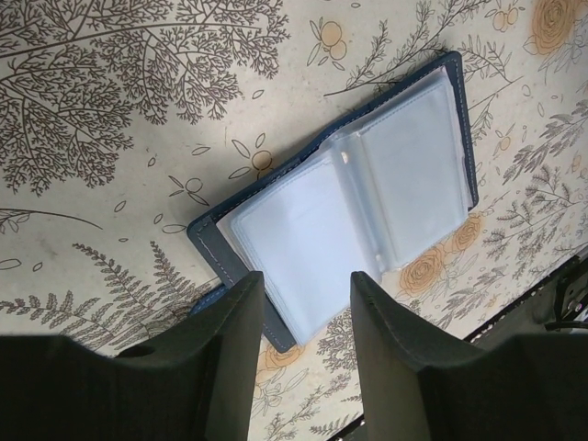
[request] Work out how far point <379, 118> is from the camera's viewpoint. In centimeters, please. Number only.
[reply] 18.2
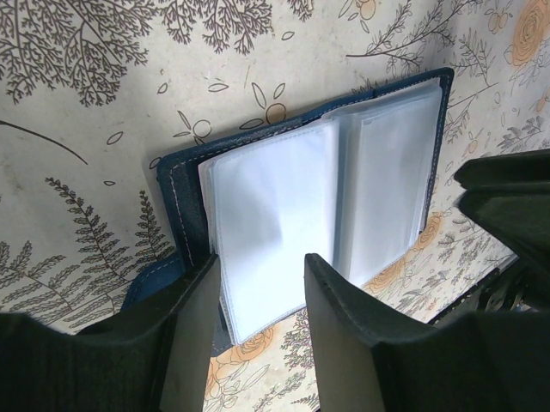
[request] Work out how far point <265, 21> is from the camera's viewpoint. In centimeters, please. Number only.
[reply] 12.7
